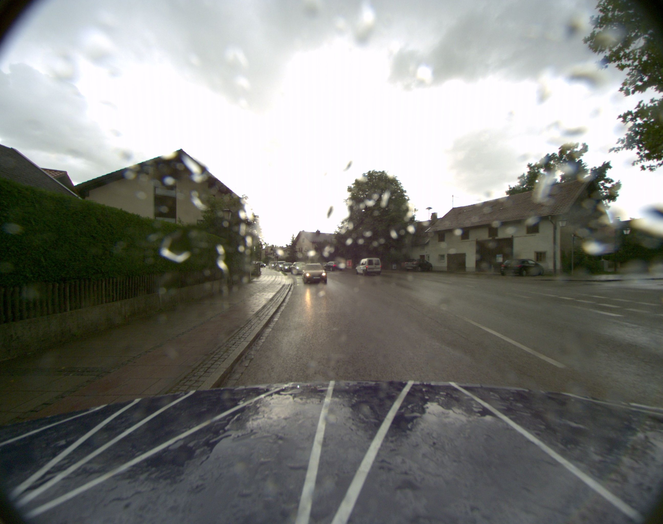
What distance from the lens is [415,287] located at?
1316 cm

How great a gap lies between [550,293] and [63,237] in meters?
15.7

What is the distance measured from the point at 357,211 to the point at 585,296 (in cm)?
2940

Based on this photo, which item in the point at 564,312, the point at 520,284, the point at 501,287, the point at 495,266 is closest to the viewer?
the point at 564,312

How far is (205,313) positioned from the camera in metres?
7.12

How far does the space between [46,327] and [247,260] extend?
538 inches

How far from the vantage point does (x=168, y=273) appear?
7.21m

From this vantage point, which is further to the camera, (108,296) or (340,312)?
(340,312)

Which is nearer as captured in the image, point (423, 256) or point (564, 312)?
point (564, 312)

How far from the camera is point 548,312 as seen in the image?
6855 millimetres

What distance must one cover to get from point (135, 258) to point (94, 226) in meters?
1.23

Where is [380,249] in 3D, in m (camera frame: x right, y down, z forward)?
(6.43, -2.08, 31.24)

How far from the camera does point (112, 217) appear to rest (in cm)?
530

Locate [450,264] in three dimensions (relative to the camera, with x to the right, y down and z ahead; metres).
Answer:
(14.74, -0.01, 29.29)

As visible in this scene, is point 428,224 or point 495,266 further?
point 428,224

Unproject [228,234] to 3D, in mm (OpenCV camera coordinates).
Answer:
(-5508, -1584, 12332)

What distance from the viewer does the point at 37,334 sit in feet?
12.3

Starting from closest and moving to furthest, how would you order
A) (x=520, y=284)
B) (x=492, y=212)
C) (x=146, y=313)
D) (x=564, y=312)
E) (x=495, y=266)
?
1. (x=146, y=313)
2. (x=564, y=312)
3. (x=520, y=284)
4. (x=495, y=266)
5. (x=492, y=212)

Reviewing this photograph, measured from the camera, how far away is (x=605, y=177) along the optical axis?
2666 cm

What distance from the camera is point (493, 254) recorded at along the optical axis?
81.5 feet

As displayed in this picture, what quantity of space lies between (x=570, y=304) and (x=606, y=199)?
1203 inches

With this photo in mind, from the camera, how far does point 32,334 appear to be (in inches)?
145

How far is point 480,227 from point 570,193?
7.48 metres
